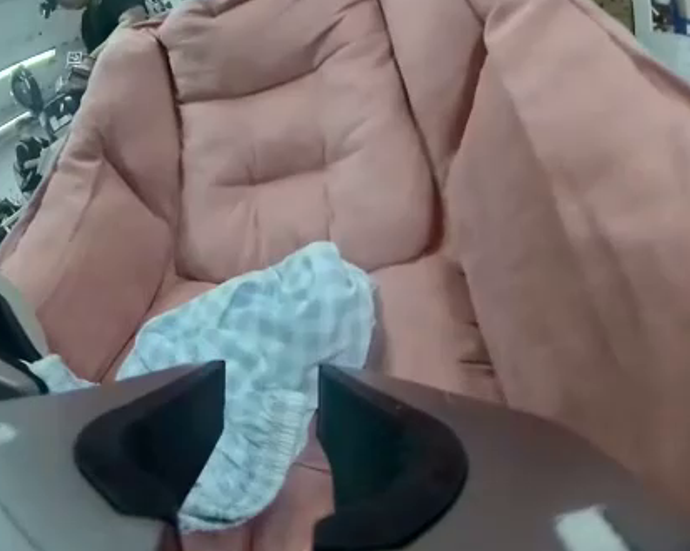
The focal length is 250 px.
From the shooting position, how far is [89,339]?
0.174 meters

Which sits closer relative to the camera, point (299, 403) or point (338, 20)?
point (299, 403)

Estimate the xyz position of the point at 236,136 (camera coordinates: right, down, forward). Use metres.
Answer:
(-0.146, -0.197, 0.295)

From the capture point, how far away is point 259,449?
17.1 centimetres

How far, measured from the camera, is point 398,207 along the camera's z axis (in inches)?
10.44

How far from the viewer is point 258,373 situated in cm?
18.5

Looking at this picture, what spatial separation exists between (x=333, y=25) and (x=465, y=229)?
0.307 metres

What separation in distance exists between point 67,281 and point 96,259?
0.043 metres

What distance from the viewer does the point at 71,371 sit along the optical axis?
15.0cm

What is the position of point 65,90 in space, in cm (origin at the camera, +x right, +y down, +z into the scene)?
(-120.3, -81.6, 48.1)

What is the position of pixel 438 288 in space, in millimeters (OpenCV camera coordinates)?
(83, 12, 229)

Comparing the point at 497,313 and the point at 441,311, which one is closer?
the point at 497,313

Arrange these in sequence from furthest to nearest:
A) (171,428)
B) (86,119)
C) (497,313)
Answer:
(86,119) → (497,313) → (171,428)

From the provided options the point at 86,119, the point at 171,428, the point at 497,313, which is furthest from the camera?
the point at 86,119

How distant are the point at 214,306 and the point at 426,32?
34.8 cm

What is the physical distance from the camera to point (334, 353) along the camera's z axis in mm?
198

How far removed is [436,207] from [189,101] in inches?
15.43

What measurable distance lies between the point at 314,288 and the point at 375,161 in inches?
6.42

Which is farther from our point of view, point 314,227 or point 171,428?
point 314,227

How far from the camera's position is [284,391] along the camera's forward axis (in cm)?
18.6

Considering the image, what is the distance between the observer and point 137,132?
0.244 metres

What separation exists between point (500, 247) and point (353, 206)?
0.164 metres

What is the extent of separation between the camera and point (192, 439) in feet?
0.225
